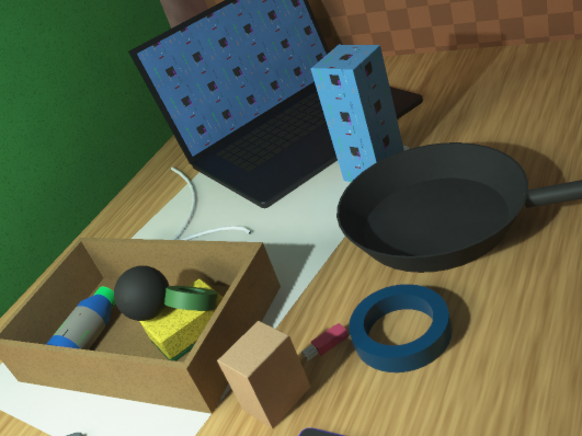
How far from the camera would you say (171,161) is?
1.249 m

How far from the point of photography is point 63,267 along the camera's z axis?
36.80 inches

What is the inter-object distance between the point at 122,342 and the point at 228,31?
592 millimetres

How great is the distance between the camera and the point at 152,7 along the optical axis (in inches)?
58.52

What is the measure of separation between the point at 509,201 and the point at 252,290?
0.344 m

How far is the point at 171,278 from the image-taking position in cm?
94.2

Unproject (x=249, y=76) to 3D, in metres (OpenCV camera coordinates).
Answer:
(-0.075, -0.253, 1.227)

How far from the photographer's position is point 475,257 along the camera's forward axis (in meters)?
0.805

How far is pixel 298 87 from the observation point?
1279 mm

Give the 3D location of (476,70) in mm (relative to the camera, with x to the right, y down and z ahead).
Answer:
(320, -254, 1187)

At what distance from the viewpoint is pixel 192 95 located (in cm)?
118.0

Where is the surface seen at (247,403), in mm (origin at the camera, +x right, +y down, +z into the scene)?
(-46, 193, 705)

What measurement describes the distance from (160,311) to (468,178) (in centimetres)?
44.9

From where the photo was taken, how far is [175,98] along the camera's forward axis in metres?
1.166

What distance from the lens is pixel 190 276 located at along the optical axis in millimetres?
923

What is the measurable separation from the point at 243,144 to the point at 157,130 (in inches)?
15.30

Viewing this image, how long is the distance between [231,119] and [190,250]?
400 mm
